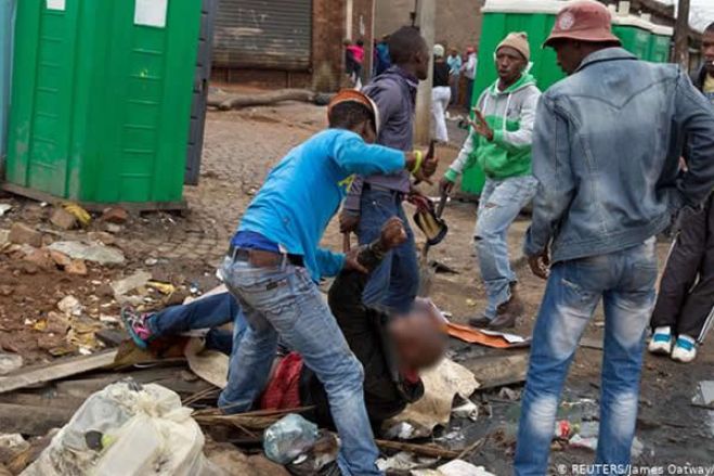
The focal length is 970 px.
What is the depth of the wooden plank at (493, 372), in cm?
537.5
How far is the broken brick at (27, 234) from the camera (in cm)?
663.3
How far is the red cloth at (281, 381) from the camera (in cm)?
435.9
